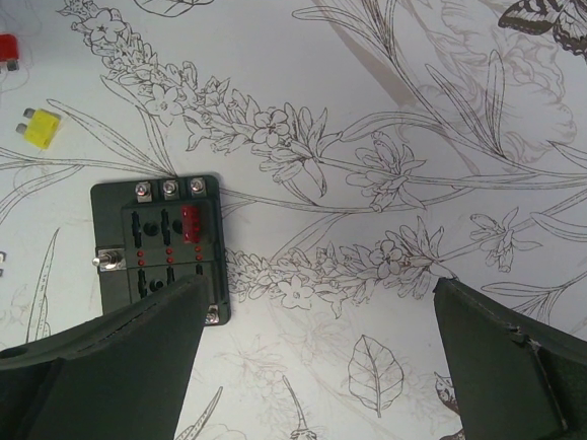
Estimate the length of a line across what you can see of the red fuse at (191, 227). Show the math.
Real span ≈ 1.9 cm
Edge pixels: (190, 205), (192, 242)
Span in the image = √((192 - 190)² + (242 - 205)²) = 37 px
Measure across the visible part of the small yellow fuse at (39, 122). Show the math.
Real span ≈ 1.9 cm
Edge pixels: (30, 141), (45, 111)
Span in the image = √((45 - 30)² + (141 - 111)²) = 34 px
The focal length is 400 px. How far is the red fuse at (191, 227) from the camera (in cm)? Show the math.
Depth = focal length × real span / span in the image = 400 × 1.9 / 37 = 20.5 cm
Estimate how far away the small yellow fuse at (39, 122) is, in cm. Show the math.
Depth = focal length × real span / span in the image = 400 × 1.9 / 34 = 22.4 cm
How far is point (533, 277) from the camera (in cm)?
23.9
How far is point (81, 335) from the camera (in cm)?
8.7
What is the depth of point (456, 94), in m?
0.23
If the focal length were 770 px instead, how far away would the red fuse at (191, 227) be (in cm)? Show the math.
Depth = focal length × real span / span in the image = 770 × 1.9 / 37 = 39.5 cm
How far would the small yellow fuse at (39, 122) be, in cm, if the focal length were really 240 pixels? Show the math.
Depth = focal length × real span / span in the image = 240 × 1.9 / 34 = 13.4 cm
